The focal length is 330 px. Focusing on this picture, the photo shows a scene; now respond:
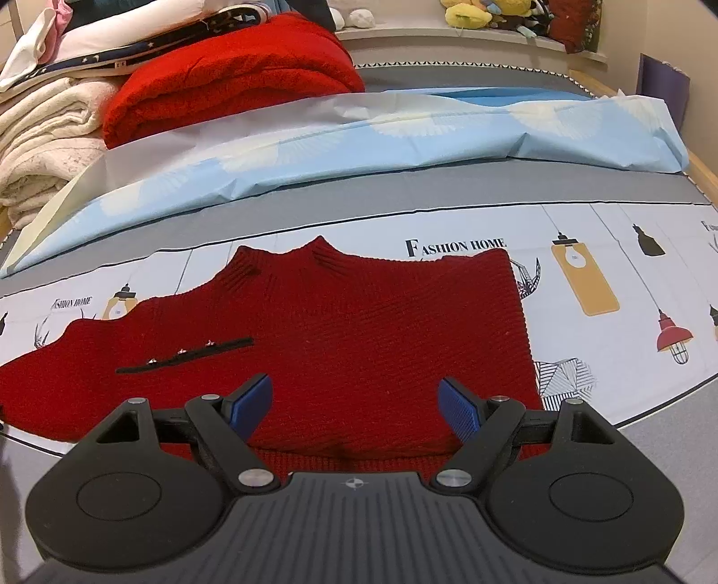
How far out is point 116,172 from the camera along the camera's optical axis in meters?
0.529

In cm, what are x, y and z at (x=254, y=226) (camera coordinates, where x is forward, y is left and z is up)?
(45.1, 14.3, 10.8)

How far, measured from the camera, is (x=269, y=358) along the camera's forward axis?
11.83 inches

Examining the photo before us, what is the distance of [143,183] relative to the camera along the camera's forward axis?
0.548 m

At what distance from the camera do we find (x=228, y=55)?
0.442 meters

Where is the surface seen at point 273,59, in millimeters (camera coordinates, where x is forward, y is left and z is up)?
(461, 144, 424)

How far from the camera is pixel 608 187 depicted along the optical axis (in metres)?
0.434

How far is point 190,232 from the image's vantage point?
0.465 meters

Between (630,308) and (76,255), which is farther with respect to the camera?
(76,255)

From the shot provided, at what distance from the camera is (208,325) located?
1.093 feet

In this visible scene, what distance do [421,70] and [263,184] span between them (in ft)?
2.329

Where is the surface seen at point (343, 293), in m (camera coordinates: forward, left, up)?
(0.338, 0.013, 0.010)

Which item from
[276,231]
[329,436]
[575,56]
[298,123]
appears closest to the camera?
[329,436]

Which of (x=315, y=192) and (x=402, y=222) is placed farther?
(x=315, y=192)

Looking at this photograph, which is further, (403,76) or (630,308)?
(403,76)

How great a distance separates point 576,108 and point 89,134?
3.642 ft

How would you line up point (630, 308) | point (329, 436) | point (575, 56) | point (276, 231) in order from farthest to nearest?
point (575, 56), point (276, 231), point (630, 308), point (329, 436)

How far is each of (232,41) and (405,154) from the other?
1.338 ft

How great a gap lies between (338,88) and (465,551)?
66.7cm

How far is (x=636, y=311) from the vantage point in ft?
0.966

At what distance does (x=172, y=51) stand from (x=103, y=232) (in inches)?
15.85

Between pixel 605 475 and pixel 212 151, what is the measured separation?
71.0 centimetres

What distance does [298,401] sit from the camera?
0.878 feet
